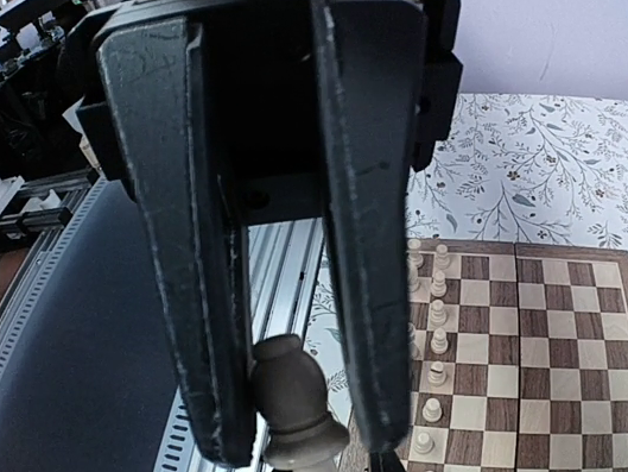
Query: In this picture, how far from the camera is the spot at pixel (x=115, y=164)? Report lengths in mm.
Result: 108 mm.
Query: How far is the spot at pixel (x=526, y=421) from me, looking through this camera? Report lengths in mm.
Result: 278 mm.
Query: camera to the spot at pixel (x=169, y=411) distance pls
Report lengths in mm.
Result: 382 mm.
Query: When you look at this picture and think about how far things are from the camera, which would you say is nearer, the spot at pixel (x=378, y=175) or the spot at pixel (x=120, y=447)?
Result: The spot at pixel (x=378, y=175).
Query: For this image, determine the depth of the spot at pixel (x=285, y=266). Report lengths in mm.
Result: 481 mm.
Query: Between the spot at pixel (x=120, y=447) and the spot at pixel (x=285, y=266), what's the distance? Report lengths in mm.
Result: 284 mm.
